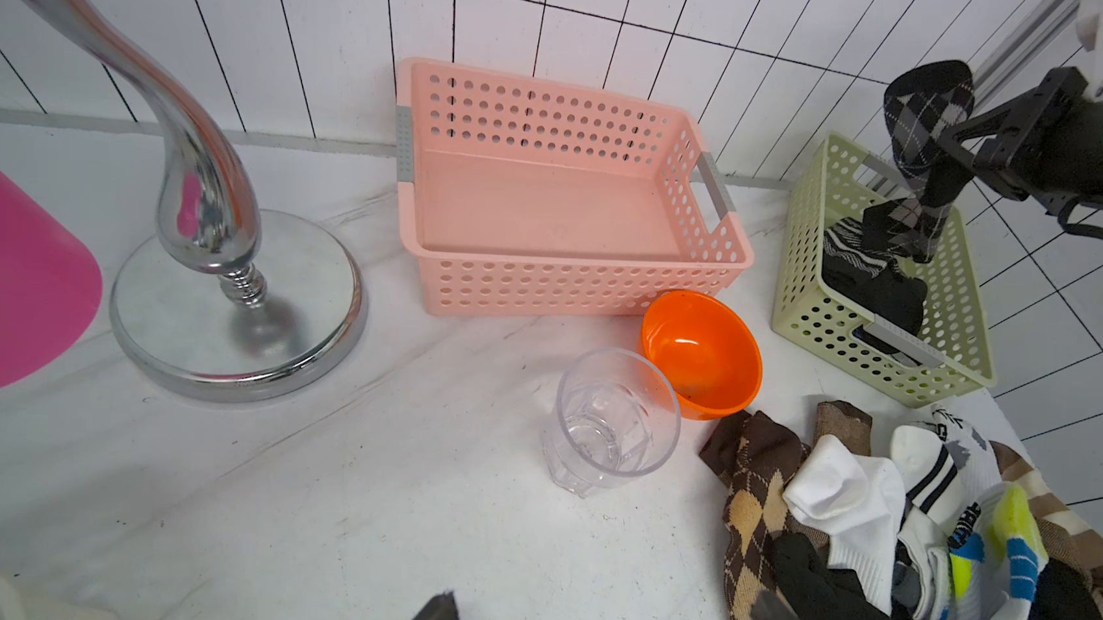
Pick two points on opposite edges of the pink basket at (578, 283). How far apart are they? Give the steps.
True size ~ 22.3 cm
Edge pixels: (574, 86), (576, 314)
Size in the image = sqrt((576 - 574)**2 + (314 - 86)**2) = 228 px
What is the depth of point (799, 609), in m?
0.32
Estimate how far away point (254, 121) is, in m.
0.41
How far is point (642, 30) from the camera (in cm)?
43.3
